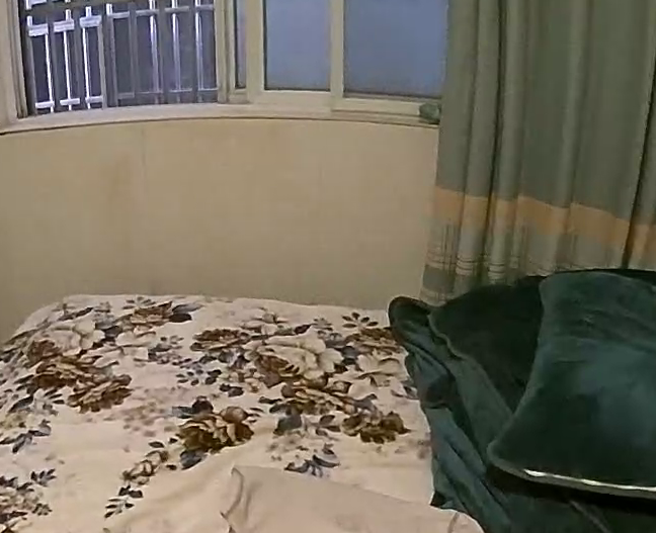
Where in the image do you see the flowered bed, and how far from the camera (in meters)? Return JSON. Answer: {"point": [78, 519], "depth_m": 0.8}
